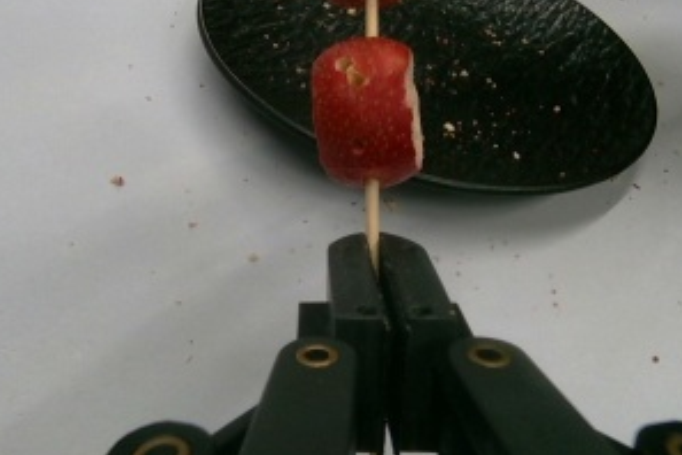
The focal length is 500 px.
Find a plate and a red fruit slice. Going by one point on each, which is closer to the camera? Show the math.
Plate: pixel (533, 81), depth ≈ 23.8 cm
Red fruit slice: pixel (363, 93), depth ≈ 8.1 cm
Comparison: 8.1 < 23.8
Closer to the camera: red fruit slice
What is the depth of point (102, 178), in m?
0.173
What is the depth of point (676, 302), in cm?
17.8
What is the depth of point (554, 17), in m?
0.266
